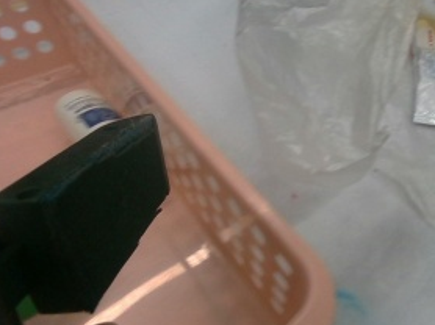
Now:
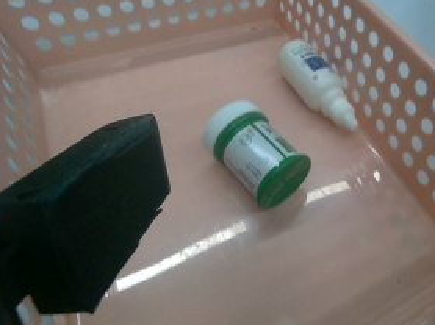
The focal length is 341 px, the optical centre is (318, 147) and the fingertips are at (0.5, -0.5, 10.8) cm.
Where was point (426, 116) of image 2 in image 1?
[210, 192]
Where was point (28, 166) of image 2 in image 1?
out of view
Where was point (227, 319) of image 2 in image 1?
out of view
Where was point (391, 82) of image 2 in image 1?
[173, 150]
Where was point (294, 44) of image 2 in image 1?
[71, 97]
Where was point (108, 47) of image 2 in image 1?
out of view
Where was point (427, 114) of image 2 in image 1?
[210, 191]
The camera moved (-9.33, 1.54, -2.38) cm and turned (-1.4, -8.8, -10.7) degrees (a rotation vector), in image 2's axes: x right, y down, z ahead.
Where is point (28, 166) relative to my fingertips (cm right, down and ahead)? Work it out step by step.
Match in image 1: out of view, so can't triangulate
Depth: about 17.7 cm
Right of the camera = (x - centre x) * depth / focal length = (28 - 318) * 17.7 / 341 = -15.1 cm
Down from the camera = (y - centre y) * depth / focal length = (166 - 147) * 17.7 / 341 = 1.0 cm
Offset = (right, down, depth) - fingertips = (-15.1, 1.0, 17.7) - (0.5, -0.5, 10.8) = (-15.6, 1.5, 6.9) cm
Would the fingertips close on that exact spot? no
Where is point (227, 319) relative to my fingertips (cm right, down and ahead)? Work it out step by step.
Match in image 1: out of view, so can't triangulate
Depth: about 16.9 cm
Right of the camera = (x - centre x) * depth / focal length = (227 - 318) * 16.9 / 341 = -4.5 cm
Down from the camera = (y - centre y) * depth / focal length = (319 - 147) * 16.9 / 341 = 8.5 cm
Offset = (right, down, depth) - fingertips = (-4.5, 8.5, 16.9) - (0.5, -0.5, 10.8) = (-5.0, 9.0, 6.1) cm
Would the fingertips close on that exact spot? no
